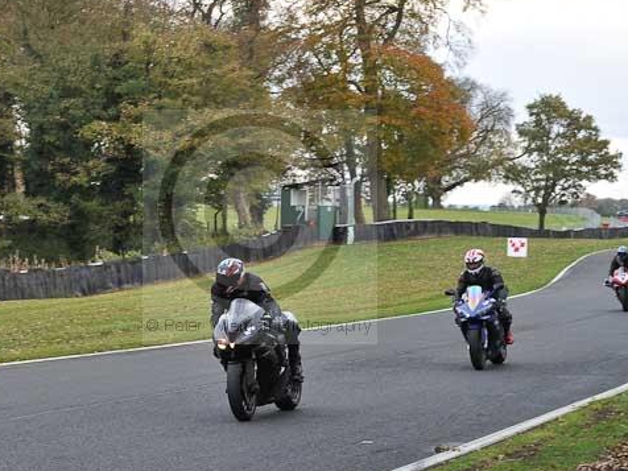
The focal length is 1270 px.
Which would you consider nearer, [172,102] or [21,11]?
[172,102]

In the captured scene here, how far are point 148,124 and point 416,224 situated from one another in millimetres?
15740

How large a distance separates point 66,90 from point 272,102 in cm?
972

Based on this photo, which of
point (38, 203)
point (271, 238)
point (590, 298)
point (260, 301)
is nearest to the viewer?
point (260, 301)

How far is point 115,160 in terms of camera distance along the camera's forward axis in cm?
5814

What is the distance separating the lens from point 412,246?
59.1 metres

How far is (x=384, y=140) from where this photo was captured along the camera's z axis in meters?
62.9

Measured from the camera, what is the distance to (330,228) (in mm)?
56864

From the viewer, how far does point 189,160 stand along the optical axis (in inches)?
2187

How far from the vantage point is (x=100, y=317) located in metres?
29.6

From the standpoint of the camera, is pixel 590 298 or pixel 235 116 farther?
pixel 235 116

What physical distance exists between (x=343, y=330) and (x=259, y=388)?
13588mm

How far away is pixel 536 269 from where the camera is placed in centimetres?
5074

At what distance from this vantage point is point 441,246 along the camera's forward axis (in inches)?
2352

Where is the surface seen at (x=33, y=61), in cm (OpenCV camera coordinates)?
(-1389, -863, 6235)

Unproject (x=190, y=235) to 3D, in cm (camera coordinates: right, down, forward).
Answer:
(-526, 0, 5401)

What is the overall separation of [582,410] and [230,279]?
3985 millimetres

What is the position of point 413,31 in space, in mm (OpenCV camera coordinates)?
(4893, -10059, 62636)

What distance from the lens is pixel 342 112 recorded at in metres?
60.8

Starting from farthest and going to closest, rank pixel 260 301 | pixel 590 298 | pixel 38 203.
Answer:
pixel 38 203, pixel 590 298, pixel 260 301

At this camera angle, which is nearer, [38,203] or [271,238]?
[271,238]

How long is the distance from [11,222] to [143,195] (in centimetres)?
748

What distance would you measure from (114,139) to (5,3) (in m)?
13.9
